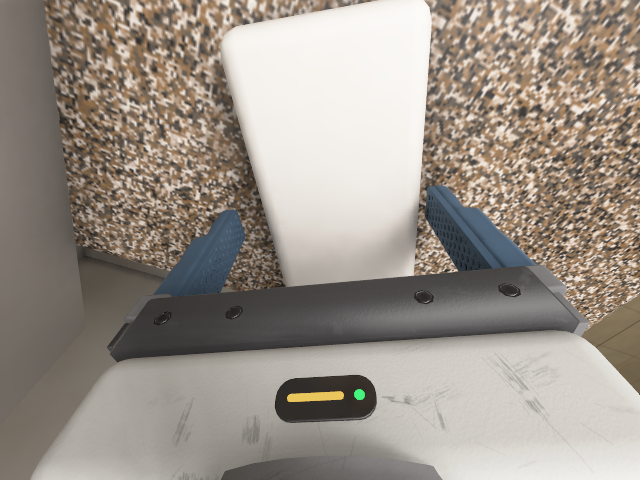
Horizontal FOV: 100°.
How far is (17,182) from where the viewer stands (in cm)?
14.7

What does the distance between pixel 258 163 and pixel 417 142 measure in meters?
0.078

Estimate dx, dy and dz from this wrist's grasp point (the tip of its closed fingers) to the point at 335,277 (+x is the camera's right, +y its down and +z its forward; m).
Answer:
(0.004, 0.041, 0.014)

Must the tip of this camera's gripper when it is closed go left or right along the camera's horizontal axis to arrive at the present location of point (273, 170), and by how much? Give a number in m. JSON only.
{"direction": "left", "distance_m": 0.030}

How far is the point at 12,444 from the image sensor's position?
787mm

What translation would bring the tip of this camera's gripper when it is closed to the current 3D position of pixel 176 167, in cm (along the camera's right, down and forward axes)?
(-9.8, -3.0, 1.1)

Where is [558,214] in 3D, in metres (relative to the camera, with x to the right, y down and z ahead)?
(0.165, -0.018, 0.188)

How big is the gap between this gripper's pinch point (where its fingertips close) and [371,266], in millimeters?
43

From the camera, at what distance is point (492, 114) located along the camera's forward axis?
0.153 meters

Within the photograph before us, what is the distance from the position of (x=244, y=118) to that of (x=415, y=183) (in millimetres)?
90

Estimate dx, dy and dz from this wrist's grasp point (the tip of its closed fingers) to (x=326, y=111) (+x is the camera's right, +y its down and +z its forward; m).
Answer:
(-0.004, -0.041, -0.041)

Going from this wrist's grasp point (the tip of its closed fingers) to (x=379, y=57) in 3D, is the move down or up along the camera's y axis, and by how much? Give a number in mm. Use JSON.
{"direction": "up", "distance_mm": 58}

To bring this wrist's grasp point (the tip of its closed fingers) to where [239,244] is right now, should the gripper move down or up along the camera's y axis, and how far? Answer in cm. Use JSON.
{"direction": "down", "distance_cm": 1.9}

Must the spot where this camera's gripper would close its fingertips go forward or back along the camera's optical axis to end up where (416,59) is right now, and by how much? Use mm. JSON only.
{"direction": "back", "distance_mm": 52}

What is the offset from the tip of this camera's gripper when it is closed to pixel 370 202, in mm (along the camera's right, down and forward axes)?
(21, -4, -16)

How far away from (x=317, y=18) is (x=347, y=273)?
130 millimetres

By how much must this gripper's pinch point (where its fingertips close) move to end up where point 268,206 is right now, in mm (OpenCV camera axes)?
(-35, -2, -13)

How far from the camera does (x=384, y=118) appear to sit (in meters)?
0.123

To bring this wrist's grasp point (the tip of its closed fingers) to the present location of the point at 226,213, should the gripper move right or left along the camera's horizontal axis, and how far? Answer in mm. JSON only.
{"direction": "left", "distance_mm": 61}

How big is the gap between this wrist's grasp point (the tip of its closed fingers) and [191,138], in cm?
9.5
